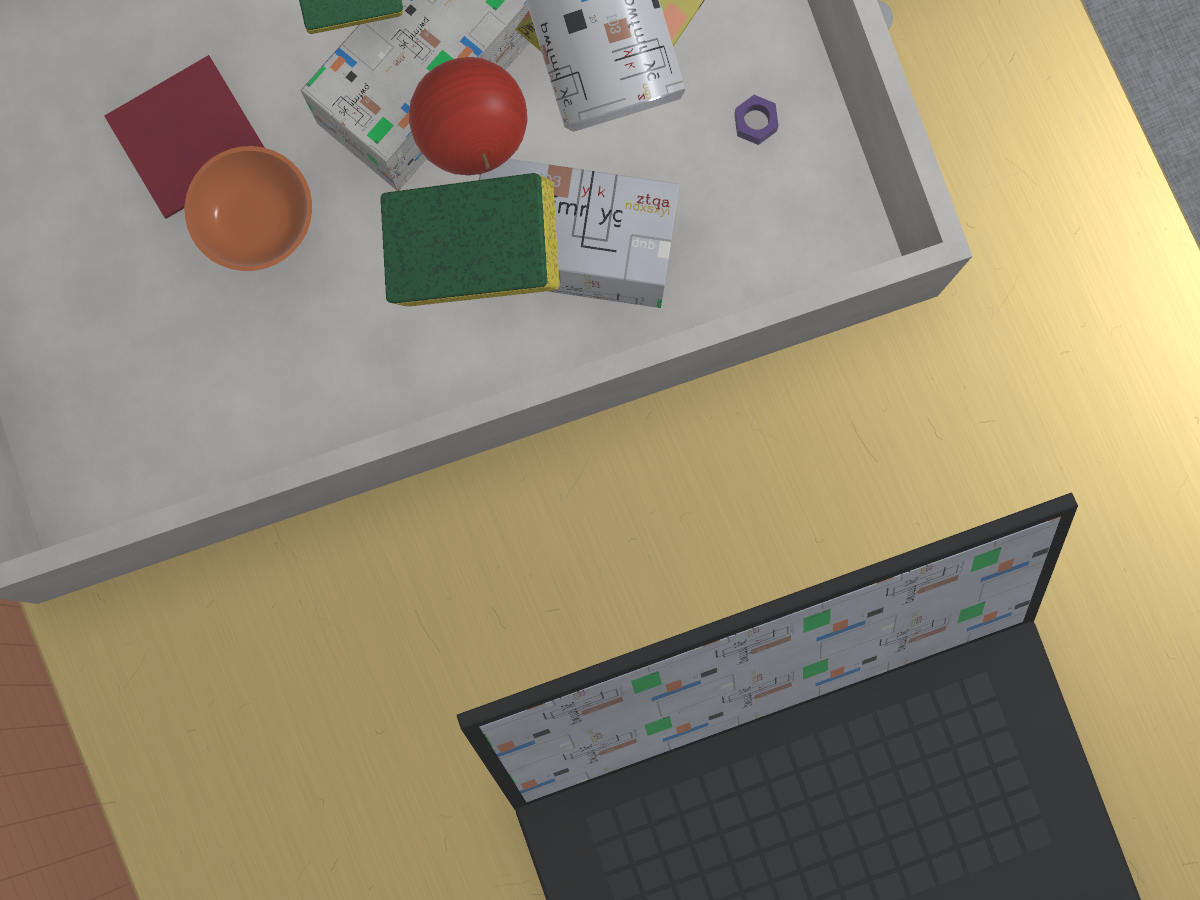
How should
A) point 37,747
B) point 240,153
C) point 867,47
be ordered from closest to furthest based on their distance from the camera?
1. point 867,47
2. point 240,153
3. point 37,747

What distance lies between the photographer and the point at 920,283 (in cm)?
118.1

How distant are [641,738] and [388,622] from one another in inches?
7.30

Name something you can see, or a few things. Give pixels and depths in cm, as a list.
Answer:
- bowl (248, 208): 126.3 cm
- tile (180, 130): 126.8 cm

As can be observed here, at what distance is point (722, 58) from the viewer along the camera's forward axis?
4.196ft

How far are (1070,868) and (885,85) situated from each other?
48.6 centimetres

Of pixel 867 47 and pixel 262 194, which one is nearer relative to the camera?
pixel 867 47

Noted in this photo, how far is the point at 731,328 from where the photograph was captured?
44.87 inches

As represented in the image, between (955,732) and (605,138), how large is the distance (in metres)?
0.434

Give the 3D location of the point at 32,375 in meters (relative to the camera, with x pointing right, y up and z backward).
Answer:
(-0.359, 0.047, -1.255)

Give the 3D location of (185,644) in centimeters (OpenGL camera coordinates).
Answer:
(-25.9, -12.1, -123.8)

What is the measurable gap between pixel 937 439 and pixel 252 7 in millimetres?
521

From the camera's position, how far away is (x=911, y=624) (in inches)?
44.71

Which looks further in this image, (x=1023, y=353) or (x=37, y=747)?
(x=37, y=747)

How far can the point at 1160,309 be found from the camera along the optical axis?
1263mm

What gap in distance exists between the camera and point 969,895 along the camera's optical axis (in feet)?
3.965

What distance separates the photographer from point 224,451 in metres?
1.249

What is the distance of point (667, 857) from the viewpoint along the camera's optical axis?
1210mm
